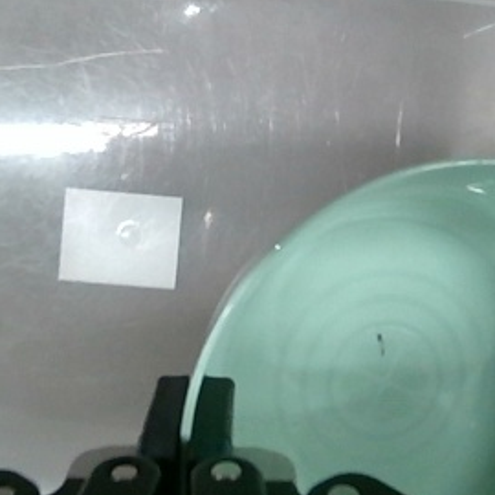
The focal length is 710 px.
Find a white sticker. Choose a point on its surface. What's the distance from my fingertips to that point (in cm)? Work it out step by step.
Where the fingertips would meet: pixel (192, 446), depth ≈ 16.4 cm
White sticker: pixel (118, 239), depth ≈ 27.4 cm
Ahead = object depth - fingertip depth = 27.4 - 16.4 = 11.0 cm
Right of the fingertips ≈ -3.5 cm
Down from the fingertips ≈ -3.9 cm
Total distance = √(ahead² + right² + down²) = √(11.0² + (-3.5)² + (-3.9)²) = 12.2 cm
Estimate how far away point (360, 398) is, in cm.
19.8
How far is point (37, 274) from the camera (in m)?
0.273
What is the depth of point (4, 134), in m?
0.271
